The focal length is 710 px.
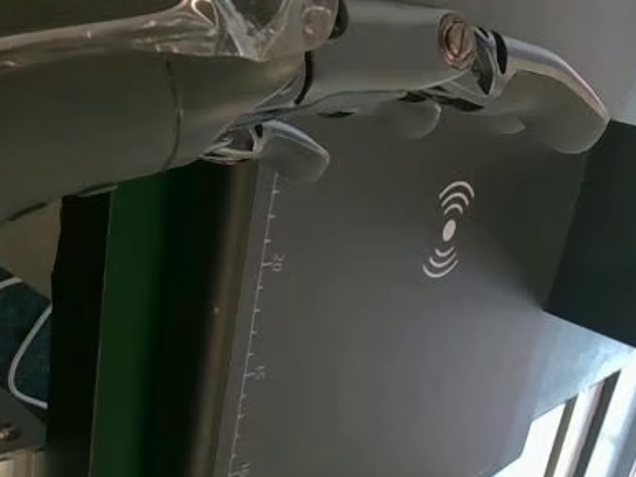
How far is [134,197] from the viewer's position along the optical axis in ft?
0.867

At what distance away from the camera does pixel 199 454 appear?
11.17 inches

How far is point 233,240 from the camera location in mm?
260

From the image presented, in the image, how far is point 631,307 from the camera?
447 mm

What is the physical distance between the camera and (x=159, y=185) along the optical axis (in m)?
0.268

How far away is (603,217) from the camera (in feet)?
1.501

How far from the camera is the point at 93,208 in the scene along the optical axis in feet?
0.876
